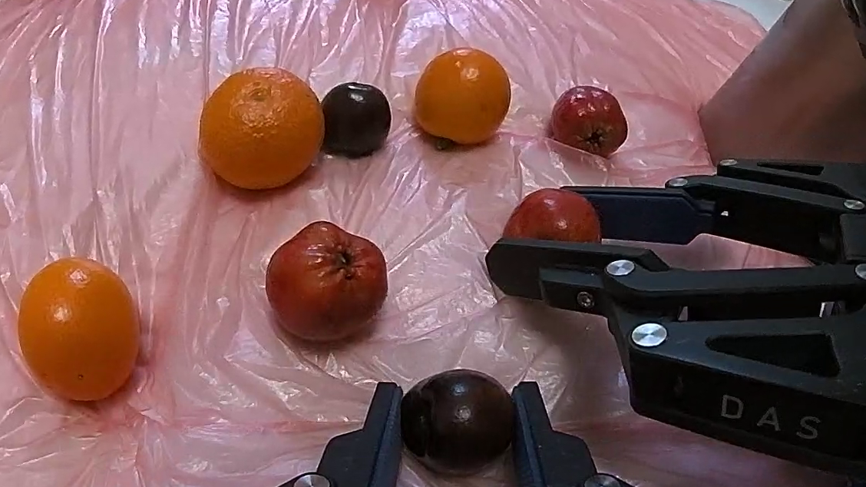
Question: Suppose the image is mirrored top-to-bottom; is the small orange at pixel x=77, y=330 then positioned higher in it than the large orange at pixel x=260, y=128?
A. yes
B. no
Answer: A

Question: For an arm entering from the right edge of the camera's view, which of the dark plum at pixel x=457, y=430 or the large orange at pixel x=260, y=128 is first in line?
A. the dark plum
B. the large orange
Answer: A

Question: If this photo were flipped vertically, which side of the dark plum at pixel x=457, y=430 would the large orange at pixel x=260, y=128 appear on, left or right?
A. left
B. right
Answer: A

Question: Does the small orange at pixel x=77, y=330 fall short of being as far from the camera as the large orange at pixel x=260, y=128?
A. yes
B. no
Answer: A

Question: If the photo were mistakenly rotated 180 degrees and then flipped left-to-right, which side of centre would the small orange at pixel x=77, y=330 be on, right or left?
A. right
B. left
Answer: B

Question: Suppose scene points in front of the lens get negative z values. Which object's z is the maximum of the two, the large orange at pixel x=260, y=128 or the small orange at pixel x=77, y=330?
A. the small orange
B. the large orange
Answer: A

